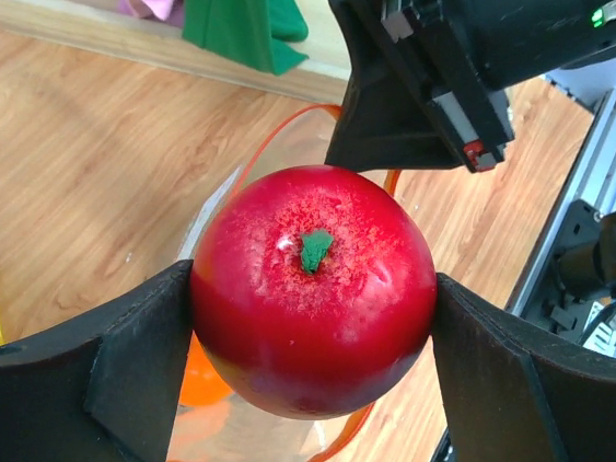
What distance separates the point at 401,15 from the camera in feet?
0.41

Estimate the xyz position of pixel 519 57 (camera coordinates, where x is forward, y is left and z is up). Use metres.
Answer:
(0.143, -0.072, 0.059)

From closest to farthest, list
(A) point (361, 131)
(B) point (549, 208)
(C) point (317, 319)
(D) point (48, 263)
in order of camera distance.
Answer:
(C) point (317, 319), (A) point (361, 131), (D) point (48, 263), (B) point (549, 208)

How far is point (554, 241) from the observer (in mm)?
506

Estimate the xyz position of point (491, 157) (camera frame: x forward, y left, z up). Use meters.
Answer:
(0.174, -0.076, 0.030)

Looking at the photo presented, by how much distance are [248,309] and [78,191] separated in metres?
0.37

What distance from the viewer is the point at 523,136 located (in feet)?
1.80

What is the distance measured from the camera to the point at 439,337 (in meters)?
0.12

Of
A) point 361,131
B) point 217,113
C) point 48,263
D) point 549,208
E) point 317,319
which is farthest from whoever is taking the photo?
point 549,208

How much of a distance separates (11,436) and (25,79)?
48.4 centimetres

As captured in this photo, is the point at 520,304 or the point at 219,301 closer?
the point at 219,301

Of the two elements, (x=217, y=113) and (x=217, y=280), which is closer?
(x=217, y=280)

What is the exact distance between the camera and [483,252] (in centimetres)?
48.7

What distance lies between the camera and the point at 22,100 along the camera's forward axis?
426 mm

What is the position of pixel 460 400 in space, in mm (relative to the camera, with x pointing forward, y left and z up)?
(106, -38, -42)

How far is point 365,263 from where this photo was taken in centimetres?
11.2

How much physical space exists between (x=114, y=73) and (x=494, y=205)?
1.495ft

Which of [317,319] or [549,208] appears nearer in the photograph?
[317,319]

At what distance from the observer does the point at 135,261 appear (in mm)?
407

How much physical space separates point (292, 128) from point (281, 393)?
0.433 ft

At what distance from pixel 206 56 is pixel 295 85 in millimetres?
99

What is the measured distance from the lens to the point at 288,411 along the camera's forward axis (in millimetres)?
121

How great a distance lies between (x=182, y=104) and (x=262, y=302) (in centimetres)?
40.5
